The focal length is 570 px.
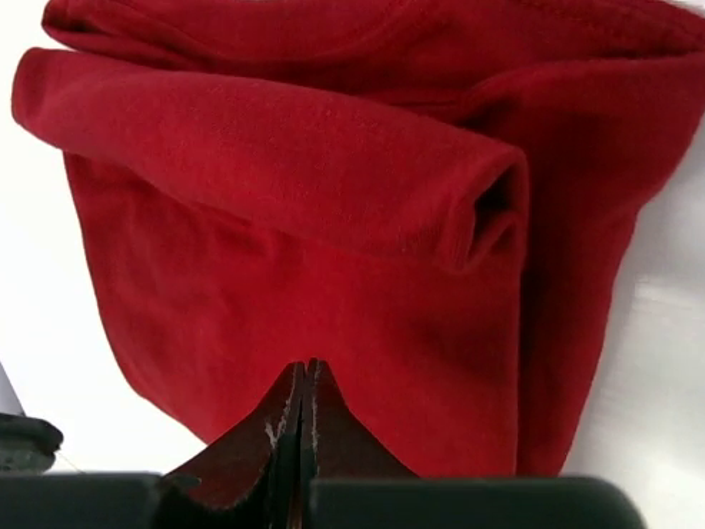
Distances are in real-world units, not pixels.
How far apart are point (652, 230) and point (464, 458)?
0.079 metres

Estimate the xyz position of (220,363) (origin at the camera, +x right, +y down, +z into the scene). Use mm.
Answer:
(-54, 41, 227)

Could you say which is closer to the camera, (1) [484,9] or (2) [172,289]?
(1) [484,9]

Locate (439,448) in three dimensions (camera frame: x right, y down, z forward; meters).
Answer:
(0.026, 0.054, 0.166)

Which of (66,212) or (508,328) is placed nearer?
(508,328)

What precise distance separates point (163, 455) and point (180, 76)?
35.7 centimetres

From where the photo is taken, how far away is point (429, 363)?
0.159 meters

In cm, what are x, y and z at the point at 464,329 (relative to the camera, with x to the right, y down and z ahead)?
(3.0, 1.7, 15.1)

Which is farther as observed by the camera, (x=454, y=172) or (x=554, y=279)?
(x=554, y=279)

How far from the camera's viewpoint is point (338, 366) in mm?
181

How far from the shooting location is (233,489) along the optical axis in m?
0.067

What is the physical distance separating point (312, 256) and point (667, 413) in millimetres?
113

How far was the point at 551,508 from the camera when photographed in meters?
0.032

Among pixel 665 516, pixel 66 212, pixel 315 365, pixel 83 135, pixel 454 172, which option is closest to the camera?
pixel 454 172

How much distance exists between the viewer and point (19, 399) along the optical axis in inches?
28.36

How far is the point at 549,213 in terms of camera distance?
0.144 meters

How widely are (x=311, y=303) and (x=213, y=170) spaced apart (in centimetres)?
5.4

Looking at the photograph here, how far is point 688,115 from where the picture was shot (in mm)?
120

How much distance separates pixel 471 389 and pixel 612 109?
3.04 inches

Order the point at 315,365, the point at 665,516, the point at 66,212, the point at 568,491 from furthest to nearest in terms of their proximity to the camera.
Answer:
the point at 66,212, the point at 665,516, the point at 315,365, the point at 568,491

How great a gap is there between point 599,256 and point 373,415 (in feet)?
0.265

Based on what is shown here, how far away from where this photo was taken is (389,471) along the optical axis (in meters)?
0.077

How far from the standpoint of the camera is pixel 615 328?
160mm
